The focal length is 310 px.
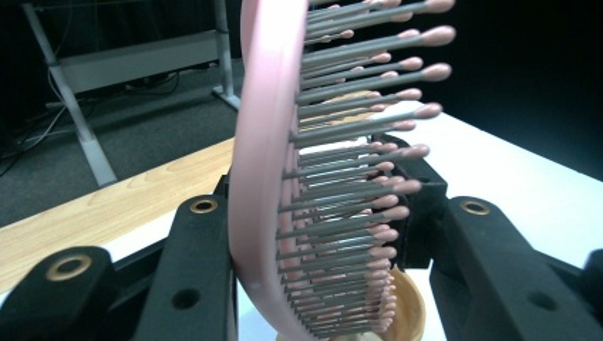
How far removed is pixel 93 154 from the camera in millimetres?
1352

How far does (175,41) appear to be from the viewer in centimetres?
149.5

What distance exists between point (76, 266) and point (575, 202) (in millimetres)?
453

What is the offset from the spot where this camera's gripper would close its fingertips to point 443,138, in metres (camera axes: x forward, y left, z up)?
(0.320, -0.188, 0.047)

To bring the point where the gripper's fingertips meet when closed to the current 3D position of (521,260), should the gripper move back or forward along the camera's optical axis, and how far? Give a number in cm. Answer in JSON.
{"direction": "back", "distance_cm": 5.4}

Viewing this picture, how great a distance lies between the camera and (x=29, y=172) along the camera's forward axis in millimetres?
1312

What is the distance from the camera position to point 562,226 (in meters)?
0.317

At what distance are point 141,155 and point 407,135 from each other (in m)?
1.321

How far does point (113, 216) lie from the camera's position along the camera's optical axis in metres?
0.315

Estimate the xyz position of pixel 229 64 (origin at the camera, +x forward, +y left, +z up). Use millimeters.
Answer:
(1662, 388, 574)

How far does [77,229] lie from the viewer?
29.9 cm

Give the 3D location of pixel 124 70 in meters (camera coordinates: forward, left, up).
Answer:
(1.412, 0.816, 0.464)

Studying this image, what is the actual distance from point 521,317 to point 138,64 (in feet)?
5.537

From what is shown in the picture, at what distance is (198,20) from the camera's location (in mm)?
1711

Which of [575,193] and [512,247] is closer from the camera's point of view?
[512,247]

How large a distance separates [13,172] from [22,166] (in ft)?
0.126

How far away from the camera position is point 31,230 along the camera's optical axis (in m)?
0.295

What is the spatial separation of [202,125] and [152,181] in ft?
4.385

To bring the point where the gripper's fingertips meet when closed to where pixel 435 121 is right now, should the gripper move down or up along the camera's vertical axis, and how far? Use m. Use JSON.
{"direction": "up", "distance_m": 0.076}

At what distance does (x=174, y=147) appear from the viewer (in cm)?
147.7

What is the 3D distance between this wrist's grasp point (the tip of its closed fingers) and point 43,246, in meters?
0.308

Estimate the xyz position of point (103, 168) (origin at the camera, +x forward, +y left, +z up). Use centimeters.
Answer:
(129.4, 83.8, 1.1)

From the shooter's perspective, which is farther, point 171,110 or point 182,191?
point 171,110

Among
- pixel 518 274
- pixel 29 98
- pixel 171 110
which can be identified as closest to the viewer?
pixel 518 274

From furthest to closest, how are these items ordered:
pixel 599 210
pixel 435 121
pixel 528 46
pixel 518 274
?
1. pixel 528 46
2. pixel 435 121
3. pixel 599 210
4. pixel 518 274

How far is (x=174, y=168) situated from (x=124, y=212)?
8.1 centimetres

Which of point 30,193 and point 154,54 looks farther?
point 154,54
